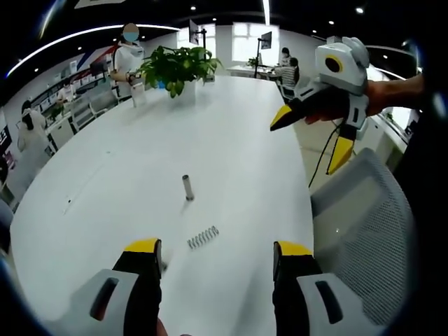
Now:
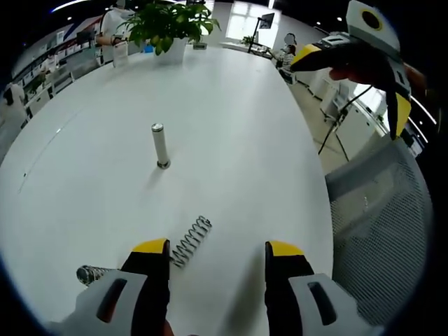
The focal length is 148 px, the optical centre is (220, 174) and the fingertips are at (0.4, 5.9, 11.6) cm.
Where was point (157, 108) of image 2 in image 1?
[178, 148]
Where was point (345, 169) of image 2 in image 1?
[329, 185]
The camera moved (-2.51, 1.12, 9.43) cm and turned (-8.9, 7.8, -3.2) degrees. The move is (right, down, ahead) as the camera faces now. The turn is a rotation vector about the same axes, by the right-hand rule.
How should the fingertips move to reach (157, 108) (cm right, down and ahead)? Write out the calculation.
Same point in image 1: (178, 148)
Lens distortion: too large to triangulate
Estimated depth: about 24.5 cm
Right of the camera: about -12.1 cm
Down from the camera: about -12.7 cm
Offset = (right, down, depth) - fingertips = (-12.1, -12.7, 24.5) - (0.4, 5.9, 11.6) = (-12.5, -18.6, 12.9) cm
Between the fingers? no
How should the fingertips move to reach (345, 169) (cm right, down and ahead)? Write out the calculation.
Same point in image 1: (329, 185)
Lens distortion: too large to triangulate
Estimated depth: about 18.1 cm
Right of the camera: about 20.7 cm
Down from the camera: about -0.8 cm
Offset = (right, down, depth) - fingertips = (20.7, -0.8, 18.1) - (0.4, 5.9, 11.6) = (20.3, -6.7, 6.5) cm
Between the fingers? no
